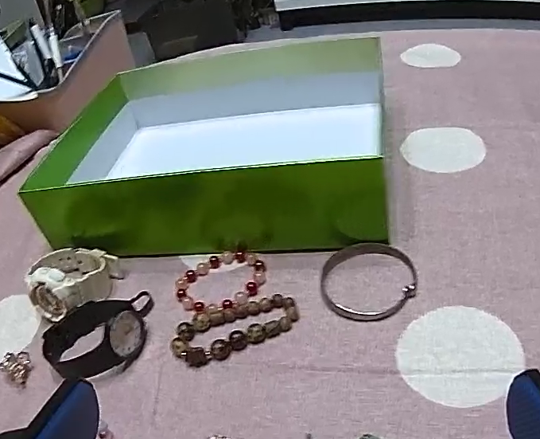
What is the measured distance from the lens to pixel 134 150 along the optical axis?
501mm

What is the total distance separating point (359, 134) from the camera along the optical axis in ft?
1.419

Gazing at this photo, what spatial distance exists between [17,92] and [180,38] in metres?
1.440

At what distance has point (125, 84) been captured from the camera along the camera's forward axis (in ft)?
1.629

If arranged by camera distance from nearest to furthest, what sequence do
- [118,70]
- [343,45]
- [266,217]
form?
[266,217]
[343,45]
[118,70]

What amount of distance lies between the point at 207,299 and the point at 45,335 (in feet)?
0.379

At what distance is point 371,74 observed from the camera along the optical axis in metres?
0.447

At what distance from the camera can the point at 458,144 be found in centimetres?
39.6

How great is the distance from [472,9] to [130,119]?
1.692 metres

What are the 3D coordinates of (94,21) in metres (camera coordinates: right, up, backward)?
(-0.262, 0.291, -0.648)

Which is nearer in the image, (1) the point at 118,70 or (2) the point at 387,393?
(2) the point at 387,393

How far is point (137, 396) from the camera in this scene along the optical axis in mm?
275

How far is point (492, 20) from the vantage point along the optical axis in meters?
1.690

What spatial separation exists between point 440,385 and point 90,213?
26.4 cm

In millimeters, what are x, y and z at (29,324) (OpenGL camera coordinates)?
(-187, -79, -341)

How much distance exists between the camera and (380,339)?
0.891 ft

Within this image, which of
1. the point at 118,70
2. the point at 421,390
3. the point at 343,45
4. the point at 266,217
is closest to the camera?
the point at 421,390

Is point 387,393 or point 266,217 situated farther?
point 266,217

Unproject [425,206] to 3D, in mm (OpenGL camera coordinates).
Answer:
(114, 10, -346)

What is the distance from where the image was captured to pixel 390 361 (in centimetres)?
25.8

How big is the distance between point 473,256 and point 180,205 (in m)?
0.197

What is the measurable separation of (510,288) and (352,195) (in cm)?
11.5

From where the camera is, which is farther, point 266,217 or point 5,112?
point 5,112
